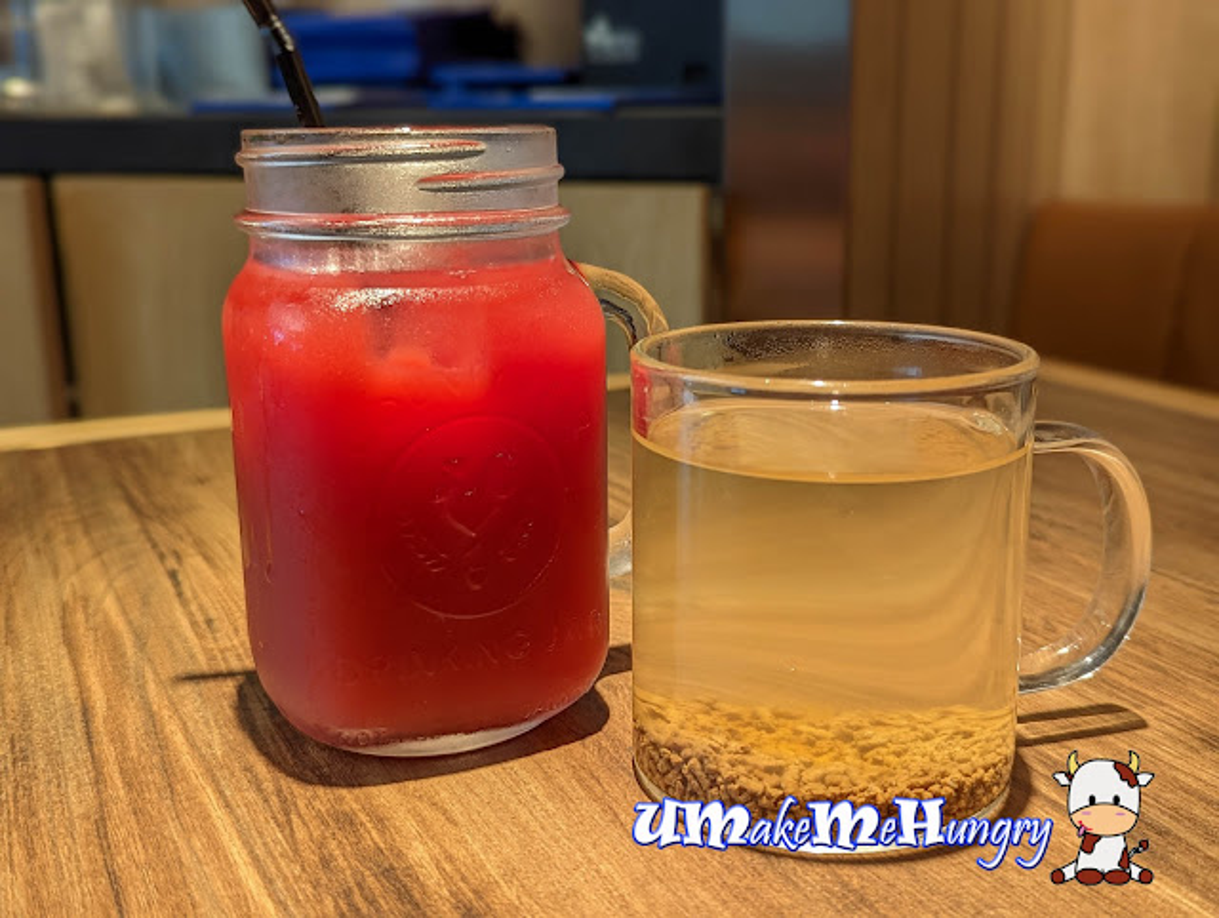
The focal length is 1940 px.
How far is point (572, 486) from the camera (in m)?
0.426
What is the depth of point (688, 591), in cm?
39.1
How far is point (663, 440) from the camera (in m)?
0.392
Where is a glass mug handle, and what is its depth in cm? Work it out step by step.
Pixel: (629, 319)
Edges: (618, 273), (621, 574)
Size in the image = √((621 - 618)² + (574 - 273)²) = 301 px
True size ≈ 7.0 cm
Depth = focal length · true size / size in the image = 1940 · 7.0 / 301 = 45.1 cm
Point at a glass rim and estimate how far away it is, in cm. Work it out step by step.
Pixel: (844, 387)
Edges: (631, 357), (1039, 364)
Size in the image = √((1039 - 631)² + (364 - 357)²) = 408 px
True size ≈ 7.8 cm
Depth = focal length · true size / size in the image = 1940 · 7.8 / 408 = 37.1 cm
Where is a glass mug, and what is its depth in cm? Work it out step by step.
Pixel: (418, 435)
Edges: (400, 132), (435, 749)
Size in the image = √((435 - 400)² + (749 - 132)²) = 618 px
True size ≈ 13.0 cm
Depth = focal length · true size / size in the image = 1940 · 13.0 / 618 = 40.8 cm
